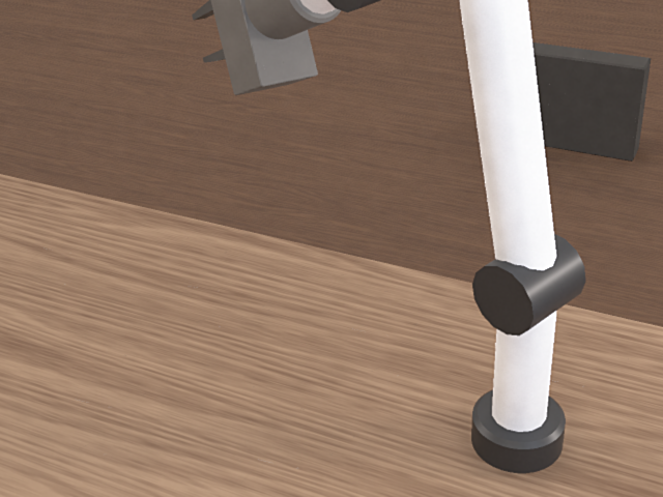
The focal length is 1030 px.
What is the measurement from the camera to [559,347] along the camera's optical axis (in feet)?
3.17

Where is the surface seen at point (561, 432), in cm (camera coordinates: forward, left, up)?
(82.9, -18.6, -14.8)

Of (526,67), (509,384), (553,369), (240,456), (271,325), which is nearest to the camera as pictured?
(526,67)

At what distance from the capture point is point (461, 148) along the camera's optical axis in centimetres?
266.2

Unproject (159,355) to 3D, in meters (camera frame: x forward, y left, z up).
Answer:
(0.982, 0.165, -0.103)

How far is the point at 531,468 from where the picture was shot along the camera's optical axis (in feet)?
2.72

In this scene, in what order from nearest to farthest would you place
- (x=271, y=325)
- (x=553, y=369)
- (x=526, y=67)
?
(x=526, y=67)
(x=553, y=369)
(x=271, y=325)

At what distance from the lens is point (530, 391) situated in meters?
0.80

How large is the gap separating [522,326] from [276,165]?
6.307 feet

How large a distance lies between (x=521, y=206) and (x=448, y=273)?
1484 millimetres

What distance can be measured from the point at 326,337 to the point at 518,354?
257mm

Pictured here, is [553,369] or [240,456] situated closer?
[240,456]

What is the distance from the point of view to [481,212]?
239.8 centimetres

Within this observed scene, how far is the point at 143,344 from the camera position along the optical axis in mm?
997

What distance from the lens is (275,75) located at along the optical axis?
2.833ft

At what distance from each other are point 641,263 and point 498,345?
4.926 feet

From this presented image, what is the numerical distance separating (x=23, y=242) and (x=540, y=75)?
66.56 inches

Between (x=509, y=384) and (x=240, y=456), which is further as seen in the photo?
(x=240, y=456)

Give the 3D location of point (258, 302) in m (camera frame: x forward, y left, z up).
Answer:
(1.045, 0.074, -0.055)

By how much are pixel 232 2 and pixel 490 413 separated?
0.40 metres

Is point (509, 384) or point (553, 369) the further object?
point (553, 369)

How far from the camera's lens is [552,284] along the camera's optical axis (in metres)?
0.74

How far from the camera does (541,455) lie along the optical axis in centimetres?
82.2
